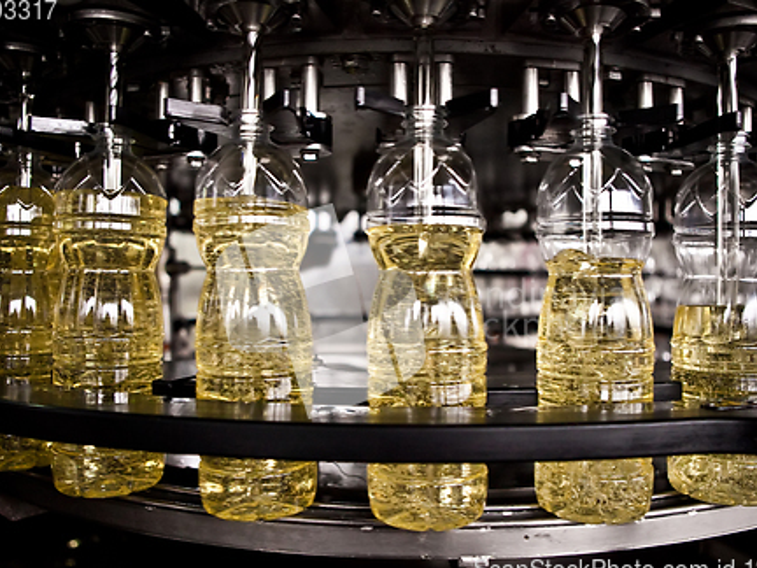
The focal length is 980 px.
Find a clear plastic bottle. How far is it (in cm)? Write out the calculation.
Position in the image: (426, 316)
Endpoints: (423, 106), (426, 530)
Apparent size = √((426 - 423)² + (530 - 106)²) = 424 px
True size ≈ 28.0 cm
Distance = focal length · true size / apparent size = 980 · 28.0 / 424 = 64.7 cm
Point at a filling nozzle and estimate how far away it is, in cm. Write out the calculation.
Position in the image: (251, 81)
Endpoints: (249, 128), (253, 27)
Apparent size = √((253 - 249)² + (128 - 27)²) = 101 px
True size ≈ 6.9 cm
Distance = focal length · true size / apparent size = 980 · 6.9 / 101 = 67.0 cm
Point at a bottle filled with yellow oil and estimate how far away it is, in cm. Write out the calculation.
Position in the image: (594, 318)
Endpoints: (594, 114), (594, 521)
Apparent size = 521 - 114 = 407 px
True size ≈ 27.2 cm
Distance = focal length · true size / apparent size = 980 · 27.2 / 407 = 65.5 cm
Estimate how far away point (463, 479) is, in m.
0.63
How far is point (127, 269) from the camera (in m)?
0.70
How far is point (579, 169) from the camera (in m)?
0.67
